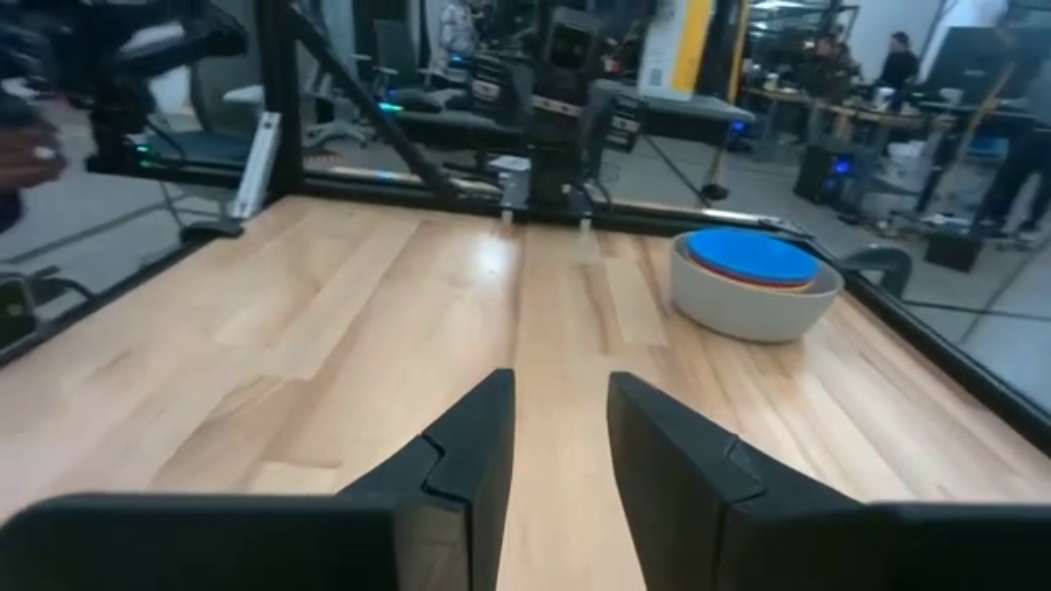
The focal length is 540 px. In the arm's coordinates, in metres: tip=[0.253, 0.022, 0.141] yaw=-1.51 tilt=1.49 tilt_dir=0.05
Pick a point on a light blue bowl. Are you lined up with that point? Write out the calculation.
Light blue bowl: at (748, 255)
Spot straight below the gripper: below the picture
Gap right in the picture ≈ 0.214 m
Gap up in the picture ≈ 0.383 m
Picture right, in the arm's axes = (cos(yaw), sin(yaw)) = (cos(-1.51), sin(-1.51)) = (0.061, -0.998)
Picture up, in the arm's axes = (-sin(yaw), cos(yaw)) = (0.998, 0.061)
Move = gap right · picture right + gap up · picture up = 0.214 · (0.061, -0.998) + 0.383 · (0.998, 0.061) = (0.395, -0.190) m
New position = tip + move = (0.253, 0.022) + (0.395, -0.190) = (0.648, -0.168) m
Distance to move = √(0.395² + (-0.190)²) = 0.438 m
Lined up (within 0.02 m)? 0.438 ≥ 0.02, so no
